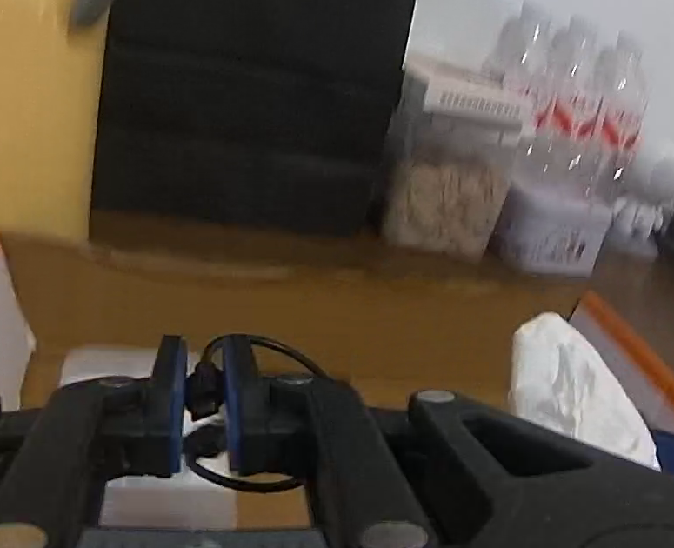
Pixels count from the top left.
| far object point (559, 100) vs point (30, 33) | point (559, 100) |
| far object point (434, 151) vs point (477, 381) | point (434, 151) |
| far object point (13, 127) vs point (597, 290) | point (597, 290) |
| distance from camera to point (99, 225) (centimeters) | 46.3 |
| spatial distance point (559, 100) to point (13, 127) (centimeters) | 51.0 |
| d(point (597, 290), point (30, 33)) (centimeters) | 51.1 |
